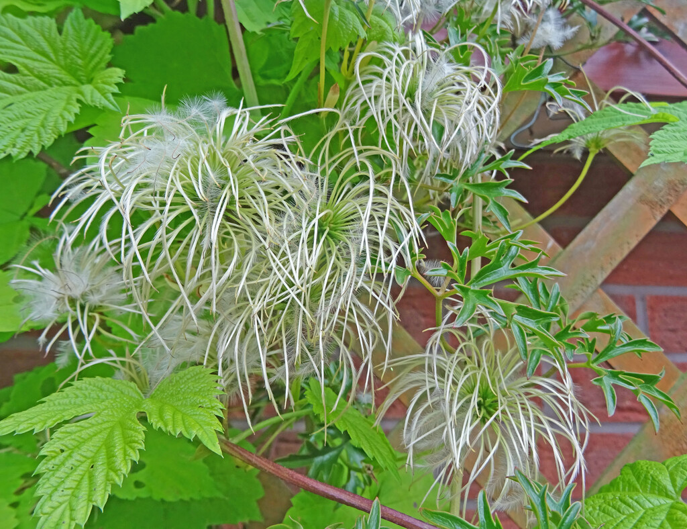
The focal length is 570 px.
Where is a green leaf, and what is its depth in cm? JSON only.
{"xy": [614, 121], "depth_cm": 23.7}
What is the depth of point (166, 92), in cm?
25.1
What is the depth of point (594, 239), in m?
0.304
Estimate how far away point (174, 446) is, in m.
0.249
